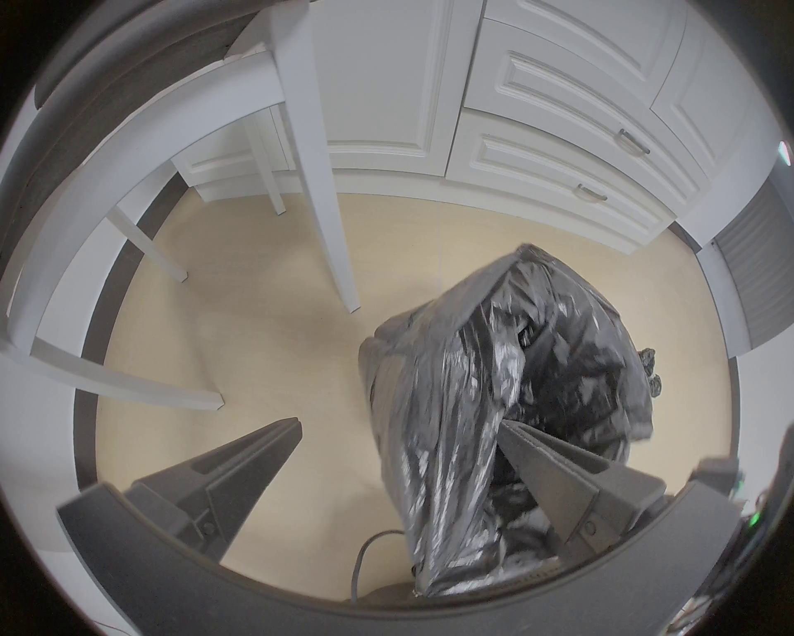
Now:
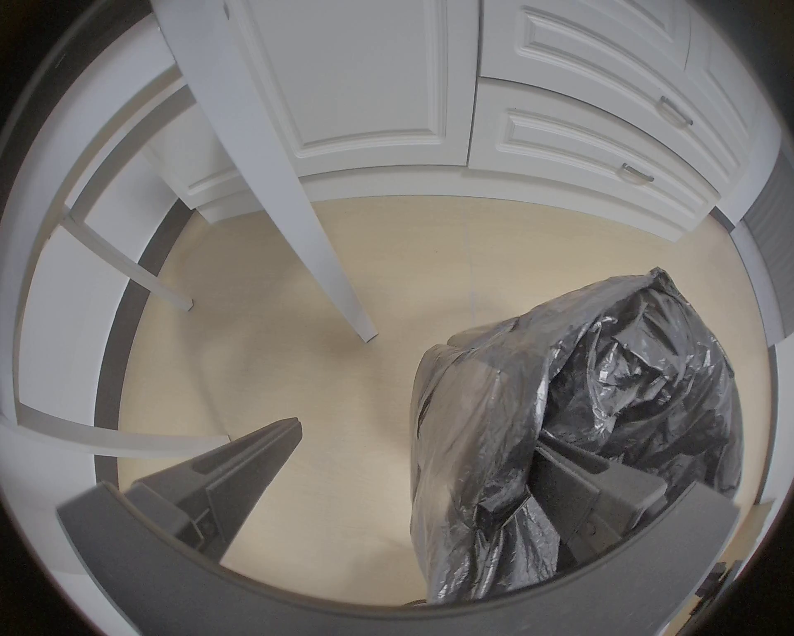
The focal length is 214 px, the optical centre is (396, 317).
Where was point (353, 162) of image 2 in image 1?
[349, 163]
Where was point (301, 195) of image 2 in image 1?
[334, 192]
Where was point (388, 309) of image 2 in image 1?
[369, 288]
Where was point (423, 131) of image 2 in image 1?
[411, 145]
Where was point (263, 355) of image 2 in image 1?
[258, 321]
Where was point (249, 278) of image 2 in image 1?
[245, 255]
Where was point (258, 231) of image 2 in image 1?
[255, 213]
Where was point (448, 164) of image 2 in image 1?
[429, 174]
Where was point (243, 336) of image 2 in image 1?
[239, 305]
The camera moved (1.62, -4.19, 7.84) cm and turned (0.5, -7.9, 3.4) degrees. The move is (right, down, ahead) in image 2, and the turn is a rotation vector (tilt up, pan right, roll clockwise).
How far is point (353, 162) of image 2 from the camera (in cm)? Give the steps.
Same point in image 1: (349, 163)
Lens distortion: too large to triangulate
Estimated depth ≈ 38.0 cm
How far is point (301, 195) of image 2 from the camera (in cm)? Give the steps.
Same point in image 1: (334, 192)
Lens distortion: too large to triangulate
Estimated depth ≈ 10.9 cm
